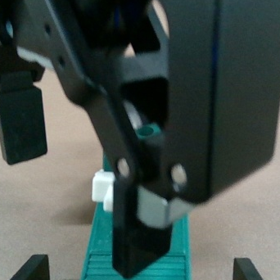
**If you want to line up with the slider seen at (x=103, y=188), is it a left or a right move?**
Left

